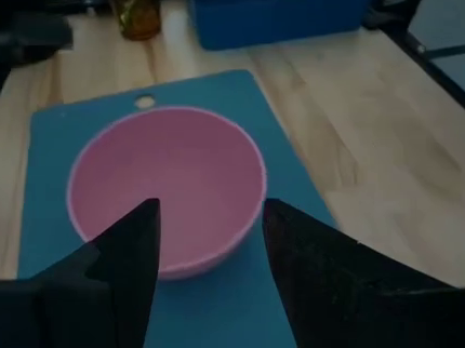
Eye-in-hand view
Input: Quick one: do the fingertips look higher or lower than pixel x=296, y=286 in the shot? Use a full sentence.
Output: In the shot, the fingertips appear higher than pixel x=296, y=286.
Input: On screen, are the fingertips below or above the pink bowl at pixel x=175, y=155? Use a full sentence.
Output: In the 2D image, the fingertips are below the pink bowl at pixel x=175, y=155.
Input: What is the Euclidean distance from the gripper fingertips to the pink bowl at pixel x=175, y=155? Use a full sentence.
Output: Measured at the fingertips, my distance to the pink bowl at pixel x=175, y=155 is 22 centimetres.
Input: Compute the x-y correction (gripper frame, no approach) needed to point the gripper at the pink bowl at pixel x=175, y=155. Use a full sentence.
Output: The sideways and vertical offset from the gripper's axis to the pink bowl at pixel x=175, y=155 is 2 centimetres left and 6 centimetres down.
